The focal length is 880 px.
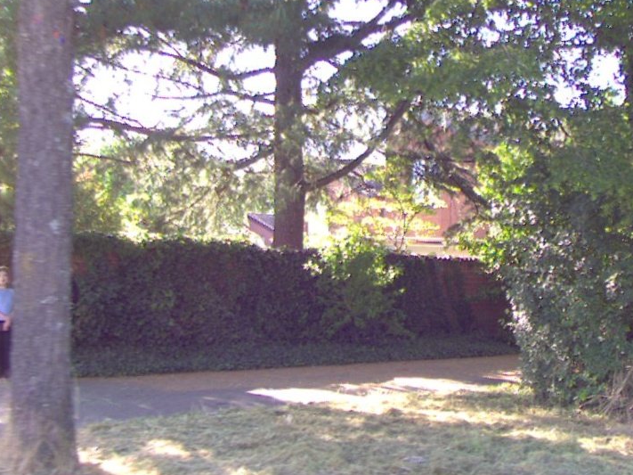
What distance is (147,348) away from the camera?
14.6m

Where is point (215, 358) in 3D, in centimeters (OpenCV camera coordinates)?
(-164, 189, 1426)

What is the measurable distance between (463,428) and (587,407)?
2.10m

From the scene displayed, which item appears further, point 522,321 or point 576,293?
point 522,321

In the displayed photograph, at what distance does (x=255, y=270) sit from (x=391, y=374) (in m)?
4.38

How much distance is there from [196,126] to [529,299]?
6409 millimetres

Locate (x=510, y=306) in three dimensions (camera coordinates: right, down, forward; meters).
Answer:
(2.40, 0.82, 10.82)

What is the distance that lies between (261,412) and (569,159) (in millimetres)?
3942

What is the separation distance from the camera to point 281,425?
26.5ft

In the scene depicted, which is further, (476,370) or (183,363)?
(476,370)

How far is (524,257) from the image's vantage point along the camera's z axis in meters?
11.1

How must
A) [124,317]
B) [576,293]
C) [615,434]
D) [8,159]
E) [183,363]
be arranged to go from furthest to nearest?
[124,317]
[183,363]
[8,159]
[576,293]
[615,434]

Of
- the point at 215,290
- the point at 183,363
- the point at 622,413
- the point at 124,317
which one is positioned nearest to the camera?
the point at 622,413

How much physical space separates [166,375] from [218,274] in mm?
4208

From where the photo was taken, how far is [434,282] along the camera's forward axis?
67.2 feet

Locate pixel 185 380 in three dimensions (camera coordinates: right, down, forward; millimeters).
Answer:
(-1811, 1917, 12228)

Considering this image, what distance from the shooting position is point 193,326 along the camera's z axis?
15639mm

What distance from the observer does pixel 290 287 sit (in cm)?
1774

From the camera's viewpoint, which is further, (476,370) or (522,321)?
(476,370)

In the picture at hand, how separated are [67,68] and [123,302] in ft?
32.4

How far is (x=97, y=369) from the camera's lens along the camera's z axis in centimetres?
1285

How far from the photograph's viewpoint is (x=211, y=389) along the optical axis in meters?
11.5

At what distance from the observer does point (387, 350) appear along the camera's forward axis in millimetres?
16616
